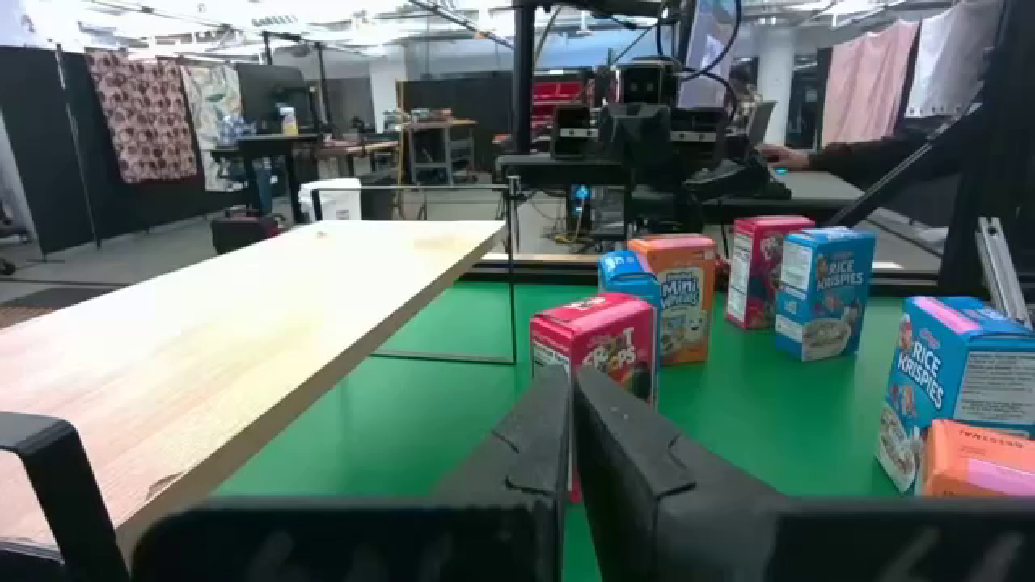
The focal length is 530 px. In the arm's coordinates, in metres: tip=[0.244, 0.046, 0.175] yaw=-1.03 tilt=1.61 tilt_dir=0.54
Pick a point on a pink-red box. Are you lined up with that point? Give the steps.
Pink-red box: at (594, 332)
Where the gripper would land if lowered straight down: (571, 555)
Gap right in the image ~ 0.029 m
Gap up in the image ~ 0.192 m
Image right, in the arm's axes = (cos(yaw), sin(yaw)) = (cos(-1.03), sin(-1.03)) = (0.515, -0.857)
Image up, in the arm's axes = (-sin(yaw), cos(yaw)) = (0.857, 0.515)
Move = gap right * image right + gap up * image up = 0.029 * (0.515, -0.857) + 0.192 * (0.857, 0.515) = (0.179, 0.074) m
Target = tip + move = (0.244, 0.046) + (0.179, 0.074) = (0.423, 0.120) m
Distance to move = sqrt(0.179**2 + 0.074**2) = 0.194 m
Lined up (within 0.02 m)? 0.194 >= 0.02, so no
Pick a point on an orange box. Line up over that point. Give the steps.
Orange box: at (979, 461)
Where the gripper would land if lowered straight down: (571, 555)
Gap right in the image ~ 0.146 m
Gap up in the image ~ 0.057 m
Image right, in the arm's axes = (cos(yaw), sin(yaw)) = (cos(-1.03), sin(-1.03)) = (0.515, -0.857)
Image up, in the arm's axes = (-sin(yaw), cos(yaw)) = (0.857, 0.515)
Move = gap right * image right + gap up * image up = 0.146 * (0.515, -0.857) + 0.057 * (0.857, 0.515) = (0.124, -0.096) m
Target = tip + move = (0.244, 0.046) + (0.124, -0.096) = (0.368, -0.050) m
Distance to move = sqrt(0.124**2 + (-0.096)**2) = 0.157 m
Lined up already (within 0.02 m)? 0.157 >= 0.02, so no
